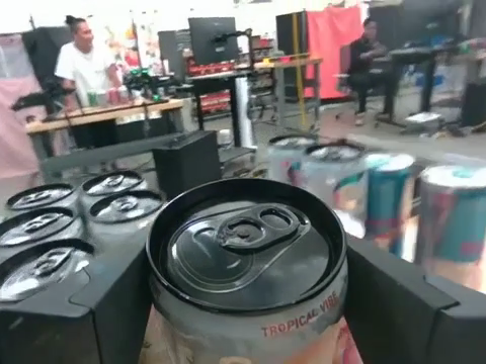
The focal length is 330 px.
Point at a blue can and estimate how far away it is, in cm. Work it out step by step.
Pixel: (459, 188)
Endpoints: (454, 261), (461, 166)
Size in pixels = √((461 - 454)² + (261 - 166)²) = 95 px
Physical size ≈ 8.0 cm
Depth = focal length × physical size / size in pixels = 330 × 8.0 / 95 = 27.8 cm
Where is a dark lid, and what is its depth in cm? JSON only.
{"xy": [43, 195], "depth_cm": 27.1}
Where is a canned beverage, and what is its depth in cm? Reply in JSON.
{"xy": [389, 203], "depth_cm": 31.1}
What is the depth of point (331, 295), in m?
0.08
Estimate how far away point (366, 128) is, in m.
4.29
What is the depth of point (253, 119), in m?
3.73
